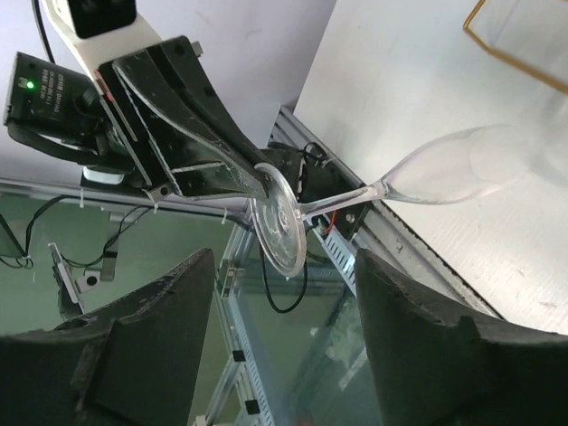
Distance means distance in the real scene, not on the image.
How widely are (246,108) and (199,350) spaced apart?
2.408 ft

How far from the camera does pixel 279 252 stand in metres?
0.211

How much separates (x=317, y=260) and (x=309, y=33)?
0.479 metres

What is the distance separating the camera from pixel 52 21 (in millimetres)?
219

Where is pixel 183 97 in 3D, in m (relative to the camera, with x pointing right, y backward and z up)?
(-0.066, -0.230, 0.075)

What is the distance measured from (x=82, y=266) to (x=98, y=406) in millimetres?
916

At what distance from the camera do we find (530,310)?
302 millimetres

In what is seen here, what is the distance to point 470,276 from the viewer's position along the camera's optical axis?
355 mm

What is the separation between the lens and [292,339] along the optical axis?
25.31 inches

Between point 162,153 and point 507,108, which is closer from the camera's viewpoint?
point 162,153

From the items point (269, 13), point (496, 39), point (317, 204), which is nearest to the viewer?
point (317, 204)

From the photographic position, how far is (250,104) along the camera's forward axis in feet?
2.601

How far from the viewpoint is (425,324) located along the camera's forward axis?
2.92 inches

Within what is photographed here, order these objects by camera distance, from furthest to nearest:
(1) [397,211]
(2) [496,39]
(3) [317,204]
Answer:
1. (1) [397,211]
2. (2) [496,39]
3. (3) [317,204]

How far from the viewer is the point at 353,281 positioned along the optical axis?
51.1cm

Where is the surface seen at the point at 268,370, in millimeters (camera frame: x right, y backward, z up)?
(-32, -708, -317)

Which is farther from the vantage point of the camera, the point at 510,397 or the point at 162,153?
the point at 162,153

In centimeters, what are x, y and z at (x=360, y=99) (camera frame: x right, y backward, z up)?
(12.1, -55.6, 18.0)

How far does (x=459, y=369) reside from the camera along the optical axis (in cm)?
6.0

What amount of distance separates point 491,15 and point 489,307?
1.002ft

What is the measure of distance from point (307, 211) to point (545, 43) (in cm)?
29.5

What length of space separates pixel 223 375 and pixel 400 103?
2.454 feet

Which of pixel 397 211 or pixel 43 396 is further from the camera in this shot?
pixel 397 211
